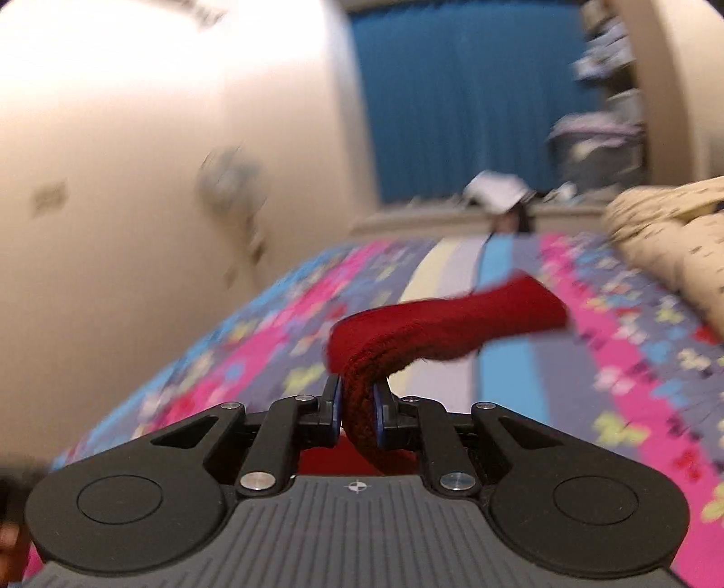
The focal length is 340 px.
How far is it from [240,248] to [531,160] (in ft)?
6.947

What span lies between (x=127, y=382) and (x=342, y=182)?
5.249 ft

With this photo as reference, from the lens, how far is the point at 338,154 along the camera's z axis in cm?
187.5

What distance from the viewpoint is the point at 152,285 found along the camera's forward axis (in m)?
1.499

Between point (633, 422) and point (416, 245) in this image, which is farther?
point (416, 245)

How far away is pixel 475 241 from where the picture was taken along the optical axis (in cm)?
132.3

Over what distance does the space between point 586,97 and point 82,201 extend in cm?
314.7

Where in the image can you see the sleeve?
(448,321)

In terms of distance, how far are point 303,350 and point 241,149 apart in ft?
4.836

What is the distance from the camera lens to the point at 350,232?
204.6 centimetres

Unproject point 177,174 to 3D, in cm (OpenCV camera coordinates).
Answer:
(-102.7, -72.8, 163.3)

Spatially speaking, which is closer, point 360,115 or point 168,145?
point 168,145

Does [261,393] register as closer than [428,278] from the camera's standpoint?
Yes

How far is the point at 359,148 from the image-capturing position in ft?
7.118

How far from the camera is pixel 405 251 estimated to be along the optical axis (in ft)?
4.418

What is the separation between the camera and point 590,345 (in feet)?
1.692

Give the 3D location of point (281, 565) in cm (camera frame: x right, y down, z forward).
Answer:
(-1.1, 3.7, 3.7)

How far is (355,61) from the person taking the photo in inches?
84.97
